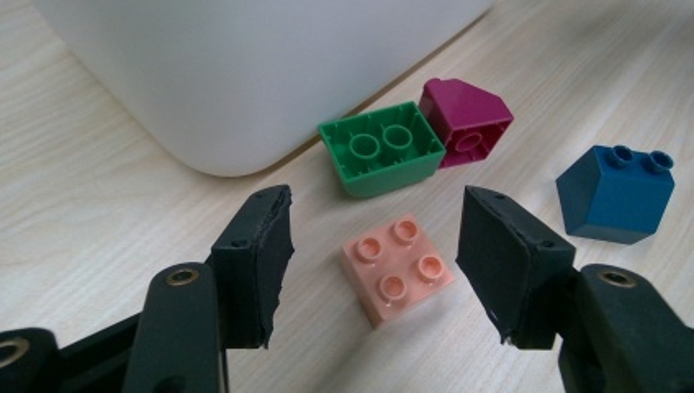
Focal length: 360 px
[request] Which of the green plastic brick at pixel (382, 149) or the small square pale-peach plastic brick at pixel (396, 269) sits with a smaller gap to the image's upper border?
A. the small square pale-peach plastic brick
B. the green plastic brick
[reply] B
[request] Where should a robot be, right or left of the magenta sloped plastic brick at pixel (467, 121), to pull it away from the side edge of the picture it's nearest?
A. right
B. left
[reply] B
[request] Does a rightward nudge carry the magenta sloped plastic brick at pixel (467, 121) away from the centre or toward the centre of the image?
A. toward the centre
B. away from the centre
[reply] B
